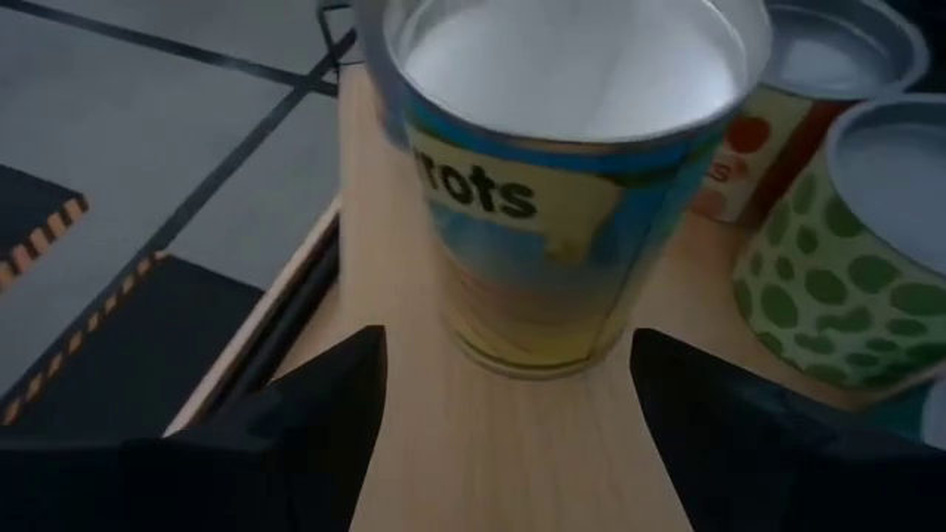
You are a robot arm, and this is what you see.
the plank near (430, 445) horizontal side vs hand: left
the yellow-and-blue labelled can near (555, 222) distance (gripper tips): 4 cm
required vertical TCP shift to the green-spotted can near (850, 251), wrist frame: up: 2 cm
fingers to the plank near (430, 445) forward along the gripper's pointing direction: 2 cm
left/right shift for the green-spotted can near (850, 251): right: 8 cm
